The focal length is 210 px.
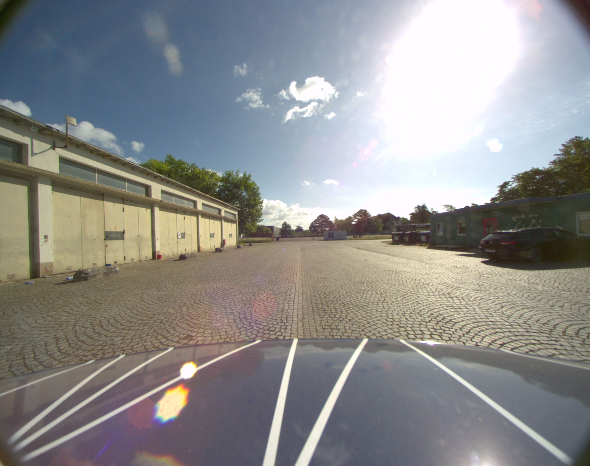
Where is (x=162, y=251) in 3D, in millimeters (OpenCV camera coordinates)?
(-9331, 1159, 14428)

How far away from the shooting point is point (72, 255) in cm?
878

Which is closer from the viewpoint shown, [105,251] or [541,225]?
[105,251]

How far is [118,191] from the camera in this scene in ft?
36.6

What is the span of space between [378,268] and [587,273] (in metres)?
6.88

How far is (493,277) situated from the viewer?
751cm

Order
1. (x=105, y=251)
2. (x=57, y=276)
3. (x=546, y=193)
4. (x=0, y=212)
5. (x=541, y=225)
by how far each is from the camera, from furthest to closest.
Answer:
1. (x=546, y=193)
2. (x=541, y=225)
3. (x=105, y=251)
4. (x=57, y=276)
5. (x=0, y=212)

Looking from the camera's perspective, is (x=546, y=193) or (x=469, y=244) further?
(x=546, y=193)

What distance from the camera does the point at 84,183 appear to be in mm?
9214

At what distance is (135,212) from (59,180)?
14.2 feet

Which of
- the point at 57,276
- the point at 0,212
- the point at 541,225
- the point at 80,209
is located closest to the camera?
the point at 0,212

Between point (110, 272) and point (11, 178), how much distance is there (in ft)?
14.2

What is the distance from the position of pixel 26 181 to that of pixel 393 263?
15.8m

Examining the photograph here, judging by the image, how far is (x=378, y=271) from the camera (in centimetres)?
897

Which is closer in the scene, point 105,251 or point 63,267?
point 63,267

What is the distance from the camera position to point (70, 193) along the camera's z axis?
8770mm

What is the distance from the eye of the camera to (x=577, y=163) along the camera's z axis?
26.2m

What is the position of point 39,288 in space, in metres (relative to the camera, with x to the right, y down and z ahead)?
(-8.27, 1.72, 6.66)

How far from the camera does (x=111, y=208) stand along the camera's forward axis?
10.7m

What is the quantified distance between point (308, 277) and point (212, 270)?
4.63 metres

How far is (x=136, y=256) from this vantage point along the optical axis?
480 inches

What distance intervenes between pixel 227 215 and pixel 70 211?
61.8 feet

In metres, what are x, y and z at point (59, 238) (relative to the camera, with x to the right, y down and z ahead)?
(-9.53, 0.14, 8.35)
